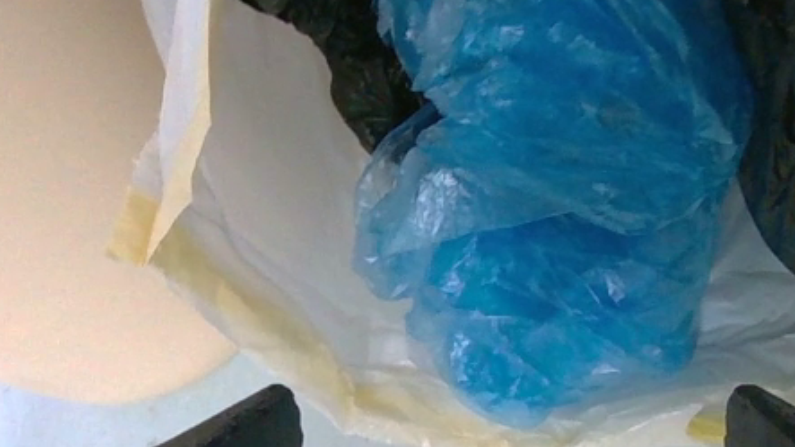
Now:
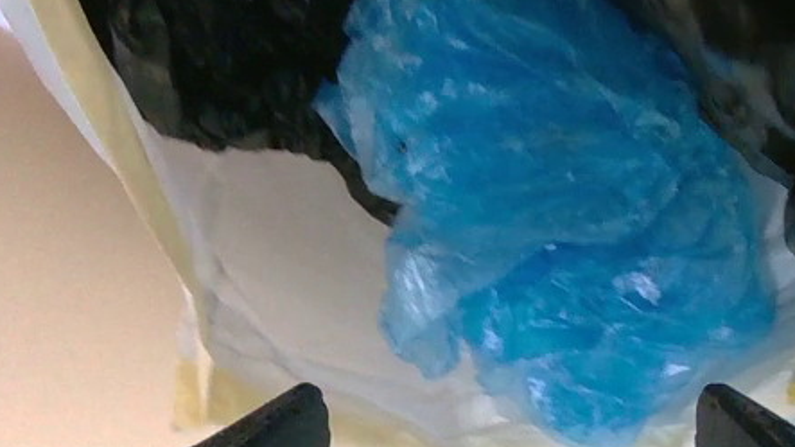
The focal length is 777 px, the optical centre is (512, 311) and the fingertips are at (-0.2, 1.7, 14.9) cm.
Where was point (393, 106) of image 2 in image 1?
[477, 26]
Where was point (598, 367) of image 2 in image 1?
[537, 343]
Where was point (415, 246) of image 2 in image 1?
[448, 165]
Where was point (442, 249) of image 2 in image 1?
[472, 178]
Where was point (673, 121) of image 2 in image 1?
[733, 144]
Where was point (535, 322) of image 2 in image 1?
[499, 281]
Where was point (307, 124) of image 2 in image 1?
[326, 7]
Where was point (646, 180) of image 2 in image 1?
[676, 188]
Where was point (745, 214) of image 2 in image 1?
[712, 253]
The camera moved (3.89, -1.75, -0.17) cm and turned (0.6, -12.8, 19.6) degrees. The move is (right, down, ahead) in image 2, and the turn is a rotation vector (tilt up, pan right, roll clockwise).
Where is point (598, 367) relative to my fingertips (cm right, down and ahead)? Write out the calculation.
Same point in image 1: (537, 343)
Lens distortion: small
With the camera's turn undone = (537, 343) rotated by (-0.6, 12.8, -19.6) degrees = (723, 311)
Disparity in x = 723 - 598 = 125 px
Pixels from centre = 723 - 512 = 211 px
Depth = (focal length * move right - pixels from centre * move ahead) / disparity = (777 * 3.89 - 211 * (-0.17)) / 125 = (3022.53 - (-35.87)) / 125 = 3058.4 / 125 = 24.5 cm
Right of the camera = (x - centre x) * depth / focal length = (598 - 512) * 24.5 / 777 = 2.7 cm
Down from the camera = (y - centre y) * depth / focal length = (367 - 311) * 24.5 / 777 = 1.8 cm
From the fingertips = (right, down, depth) - fingertips = (2.7, 1.8, 24.5) - (-0.2, 1.7, 14.9) = (2.9, 0.1, 9.6) cm
Between the fingers? no
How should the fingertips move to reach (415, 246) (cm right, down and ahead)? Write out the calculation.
Same point in image 1: (448, 165)
Lens distortion: small
With the camera's turn undone = (448, 165) rotated by (-0.6, 12.8, -19.6) degrees = (575, 174)
Disparity in x = 575 - 415 = 160 px
Pixels from centre = 575 - 512 = 63 px
Depth = (focal length * move right - pixels from centre * move ahead) / disparity = (777 * 3.89 - 63 * (-0.17)) / 160 = (3022.53 - (-10.71)) / 160 = 3033.24 / 160 = 19.0 cm
Right of the camera = (x - centre x) * depth / focal length = (415 - 512) * 19.0 / 777 = -2.4 cm
Down from the camera = (y - centre y) * depth / focal length = (246 - 311) * 19.0 / 777 = -1.6 cm
From the fingertips = (right, down, depth) - fingertips = (-2.4, -1.6, 19.0) - (-0.2, 1.7, 14.9) = (-2.2, -3.3, 4.1) cm
Between the fingers? no
